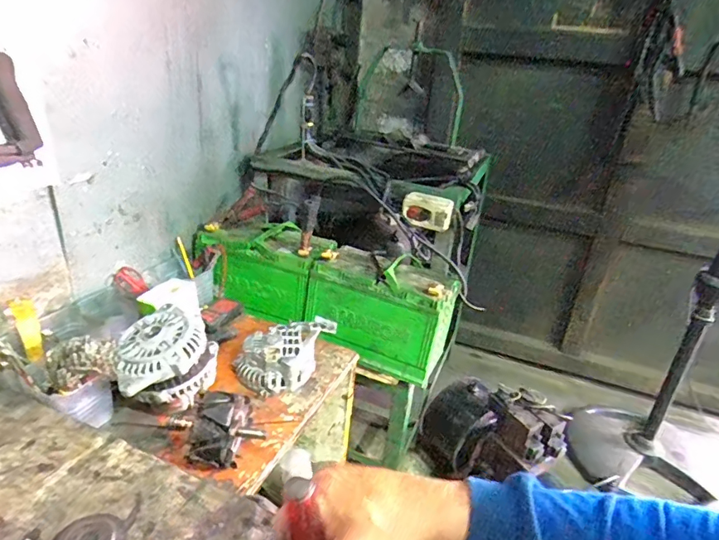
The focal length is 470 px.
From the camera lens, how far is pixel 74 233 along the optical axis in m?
0.848

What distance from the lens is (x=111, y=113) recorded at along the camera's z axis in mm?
855

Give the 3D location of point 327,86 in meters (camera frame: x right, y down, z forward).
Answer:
(-0.102, -0.587, 1.504)

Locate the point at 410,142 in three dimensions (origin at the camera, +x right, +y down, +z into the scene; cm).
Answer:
(13.9, -34.8, 127.9)

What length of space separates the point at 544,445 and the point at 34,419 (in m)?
0.974

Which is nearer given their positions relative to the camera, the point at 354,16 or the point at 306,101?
the point at 306,101

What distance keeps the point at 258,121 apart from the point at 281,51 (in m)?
0.211

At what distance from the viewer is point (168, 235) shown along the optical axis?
3.472 ft

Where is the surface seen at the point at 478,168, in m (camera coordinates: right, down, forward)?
(0.379, -0.324, 1.502)

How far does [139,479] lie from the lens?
571 millimetres

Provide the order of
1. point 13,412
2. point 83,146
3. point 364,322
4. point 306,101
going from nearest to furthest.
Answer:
point 13,412 < point 83,146 < point 364,322 < point 306,101

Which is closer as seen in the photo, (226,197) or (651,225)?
(226,197)

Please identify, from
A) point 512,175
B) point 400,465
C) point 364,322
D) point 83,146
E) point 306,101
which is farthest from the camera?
point 512,175

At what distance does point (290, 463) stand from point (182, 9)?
3.156 feet

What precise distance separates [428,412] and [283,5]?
1173mm

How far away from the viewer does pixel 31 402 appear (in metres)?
0.664

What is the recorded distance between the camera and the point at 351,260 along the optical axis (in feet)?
3.530

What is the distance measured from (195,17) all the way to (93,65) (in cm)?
27.7

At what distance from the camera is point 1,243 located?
2.414 ft

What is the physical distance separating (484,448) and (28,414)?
0.951m

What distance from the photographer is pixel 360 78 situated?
155.3cm

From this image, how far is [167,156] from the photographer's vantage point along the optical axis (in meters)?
1.012

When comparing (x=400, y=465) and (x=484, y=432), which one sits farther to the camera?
(x=400, y=465)
